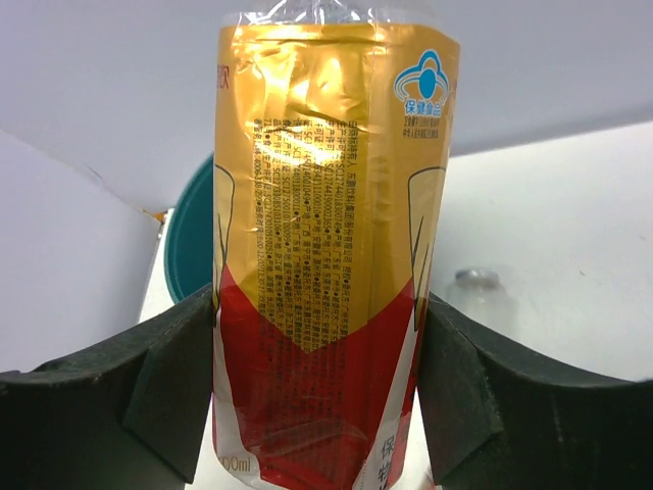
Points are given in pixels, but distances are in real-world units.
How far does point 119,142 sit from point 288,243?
2.275ft

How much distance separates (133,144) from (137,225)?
26.2 cm

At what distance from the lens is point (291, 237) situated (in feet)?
0.327

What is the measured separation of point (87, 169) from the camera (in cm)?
76.4

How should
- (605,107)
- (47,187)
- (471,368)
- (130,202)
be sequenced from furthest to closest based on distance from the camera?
(130,202)
(47,187)
(605,107)
(471,368)

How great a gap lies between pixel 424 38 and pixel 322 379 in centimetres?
8.7

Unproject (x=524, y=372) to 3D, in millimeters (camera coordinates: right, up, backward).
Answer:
(36, -23, -71)

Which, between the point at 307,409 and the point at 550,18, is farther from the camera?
the point at 550,18

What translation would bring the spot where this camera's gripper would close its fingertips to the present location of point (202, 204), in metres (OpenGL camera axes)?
(-0.137, 0.063, -0.311)

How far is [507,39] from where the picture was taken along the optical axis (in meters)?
0.446

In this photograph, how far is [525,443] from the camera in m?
0.062

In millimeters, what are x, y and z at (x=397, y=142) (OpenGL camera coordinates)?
(17, 24, -94)

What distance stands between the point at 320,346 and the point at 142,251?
888 millimetres

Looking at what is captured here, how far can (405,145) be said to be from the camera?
9.4 cm

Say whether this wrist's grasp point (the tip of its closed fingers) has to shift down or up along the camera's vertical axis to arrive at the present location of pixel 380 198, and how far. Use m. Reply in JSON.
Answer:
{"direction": "up", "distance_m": 0.029}

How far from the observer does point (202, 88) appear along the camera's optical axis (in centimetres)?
55.2

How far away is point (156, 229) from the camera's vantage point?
0.939 metres

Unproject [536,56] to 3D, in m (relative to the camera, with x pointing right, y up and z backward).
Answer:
(0.247, 0.218, -0.463)

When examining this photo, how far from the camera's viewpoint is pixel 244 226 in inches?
4.06

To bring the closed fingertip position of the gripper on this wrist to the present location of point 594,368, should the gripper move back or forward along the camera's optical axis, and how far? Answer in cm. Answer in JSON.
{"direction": "forward", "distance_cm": 29.3}

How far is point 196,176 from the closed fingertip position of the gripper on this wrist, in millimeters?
343

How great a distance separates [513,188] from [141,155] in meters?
0.615

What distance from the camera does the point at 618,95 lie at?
1.644 feet

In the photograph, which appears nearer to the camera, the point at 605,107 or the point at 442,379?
the point at 442,379

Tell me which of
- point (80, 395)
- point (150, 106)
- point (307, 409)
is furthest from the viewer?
point (150, 106)

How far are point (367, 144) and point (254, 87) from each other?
31 mm

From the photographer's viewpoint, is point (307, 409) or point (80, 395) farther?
point (307, 409)
